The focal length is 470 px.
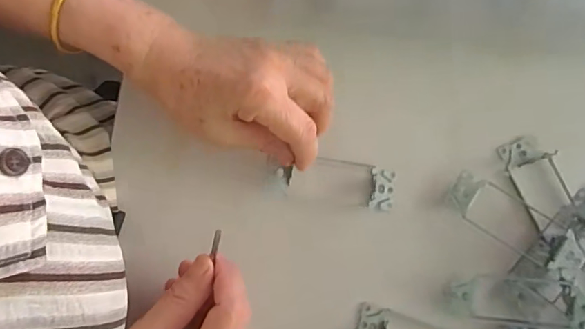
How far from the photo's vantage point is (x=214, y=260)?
1.055 ft

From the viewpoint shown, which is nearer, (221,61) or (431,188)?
(221,61)

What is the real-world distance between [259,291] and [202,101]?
15.9 centimetres

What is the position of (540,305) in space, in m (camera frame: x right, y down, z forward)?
(0.187, 0.106, 0.374)

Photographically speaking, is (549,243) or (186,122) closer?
(186,122)

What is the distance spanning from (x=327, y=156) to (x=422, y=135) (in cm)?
8.1

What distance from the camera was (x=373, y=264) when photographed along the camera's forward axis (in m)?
0.382

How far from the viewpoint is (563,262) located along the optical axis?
368 mm

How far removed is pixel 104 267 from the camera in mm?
237

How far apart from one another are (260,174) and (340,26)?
0.145 metres

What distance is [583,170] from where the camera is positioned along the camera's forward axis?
397 millimetres

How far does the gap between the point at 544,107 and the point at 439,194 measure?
0.115 meters

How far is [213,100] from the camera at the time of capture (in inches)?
12.14

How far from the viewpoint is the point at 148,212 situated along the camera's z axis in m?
0.376

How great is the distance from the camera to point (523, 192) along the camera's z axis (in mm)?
392

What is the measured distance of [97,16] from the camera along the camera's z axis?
30.9 cm

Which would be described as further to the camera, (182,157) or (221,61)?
(182,157)

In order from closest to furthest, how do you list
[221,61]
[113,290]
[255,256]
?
[113,290] < [221,61] < [255,256]

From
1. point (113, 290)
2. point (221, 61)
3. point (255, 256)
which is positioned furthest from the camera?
point (255, 256)

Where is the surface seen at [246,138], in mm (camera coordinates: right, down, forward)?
(-34, -19, 340)

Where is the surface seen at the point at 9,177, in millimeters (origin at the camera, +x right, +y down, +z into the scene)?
(-126, 6, 204)

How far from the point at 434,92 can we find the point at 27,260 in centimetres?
32.0

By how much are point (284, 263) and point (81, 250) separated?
184 millimetres
